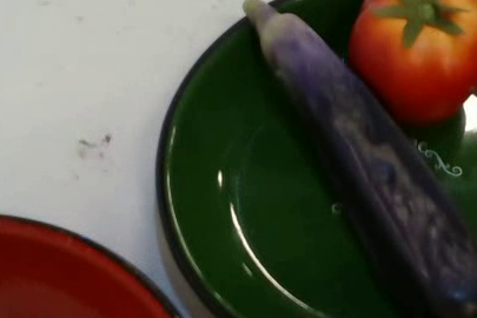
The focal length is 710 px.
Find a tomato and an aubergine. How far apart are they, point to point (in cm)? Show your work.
Tomato: at (422, 37), depth ≈ 33.7 cm
Aubergine: at (417, 239), depth ≈ 31.3 cm
Offset in the image plane ≈ 9.6 cm
Depth offset = 33.7 - 31.3 = 2.4 cm
Straight-line distance = √(offset in the image plane² + depth offset²) = √(9.6² + 2.4²) = 9.9 cm
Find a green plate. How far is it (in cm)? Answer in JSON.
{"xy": [265, 247], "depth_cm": 35.2}
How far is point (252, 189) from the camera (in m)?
0.365
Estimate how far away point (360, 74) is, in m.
0.358
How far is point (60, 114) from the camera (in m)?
0.388
